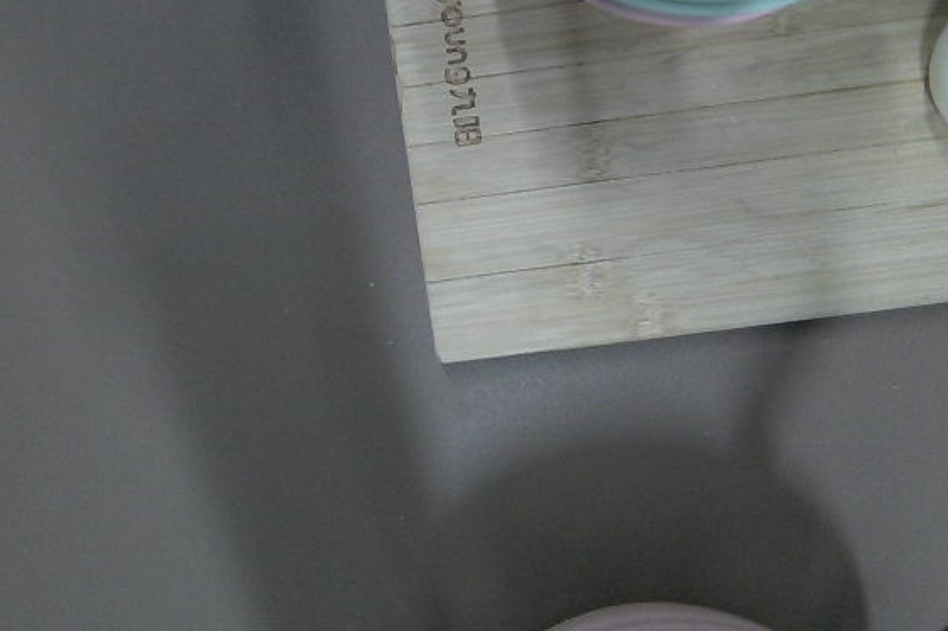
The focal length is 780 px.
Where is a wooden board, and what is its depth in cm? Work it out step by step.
Pixel: (647, 180)
Edge pixels: (399, 94), (938, 29)
Size in pixels = sqrt((938 - 399)**2 + (94 - 29)**2) = 543 px
Actual size ~ 19.9 cm
Distance from the camera = focal length * actual size / size in pixels = 780 * 19.9 / 543 = 28.6 cm
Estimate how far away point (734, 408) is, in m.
0.322
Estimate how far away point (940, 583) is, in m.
0.329
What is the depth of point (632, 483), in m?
0.328
